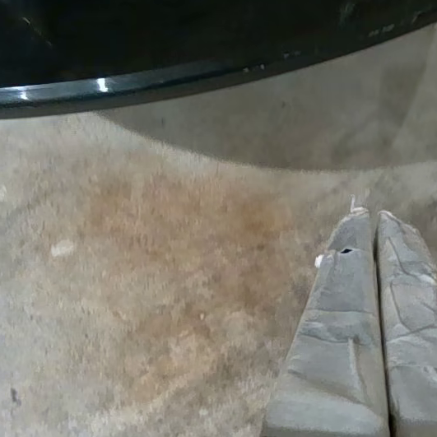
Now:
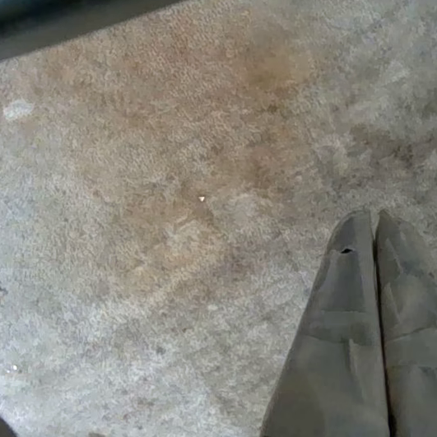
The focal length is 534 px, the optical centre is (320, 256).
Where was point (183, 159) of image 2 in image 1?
[189, 285]
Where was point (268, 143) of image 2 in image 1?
[256, 273]
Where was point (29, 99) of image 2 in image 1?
[73, 241]
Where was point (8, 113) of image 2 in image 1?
[55, 250]
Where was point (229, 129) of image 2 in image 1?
[226, 262]
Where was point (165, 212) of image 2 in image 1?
[171, 328]
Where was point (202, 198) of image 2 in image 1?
[202, 316]
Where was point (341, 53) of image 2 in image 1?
[311, 209]
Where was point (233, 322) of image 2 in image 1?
[220, 425]
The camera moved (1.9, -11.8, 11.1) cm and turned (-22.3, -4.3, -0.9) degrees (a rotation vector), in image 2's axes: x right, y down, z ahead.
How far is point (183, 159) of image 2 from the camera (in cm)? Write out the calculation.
Match in image 1: (189, 285)
Lens distortion: small
With the camera's turn undone = (189, 285) rotated by (22.3, 4.3, 0.9) degrees = (226, 69)
Shift in y = 69 - 159 = -90 px
Pixels from centre = 69 - 256 = -187 px
Depth = (focal length · move down - pixels from centre · move ahead) / shift = (534 · (-11.8) - (-187) · 11.1) / (-90) = (-6301.2 - (-2075.7)) / (-90) = -4225.5 / (-90) = 47.0 cm
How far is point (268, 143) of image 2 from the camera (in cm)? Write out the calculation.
Match in image 1: (256, 273)
Lens distortion: small
With the camera's turn undone = (256, 273) rotated by (22.3, 4.3, 0.9) degrees = (295, 56)
Shift in y = 56 - 143 = -87 px
Pixels from centre = 56 - 256 = -200 px
Depth = (focal length · move down - pixels from centre · move ahead) / shift = (534 · (-11.8) - (-200) · 11.1) / (-87) = (-6301.2 - (-2220)) / (-87) = -4081.2 / (-87) = 46.9 cm
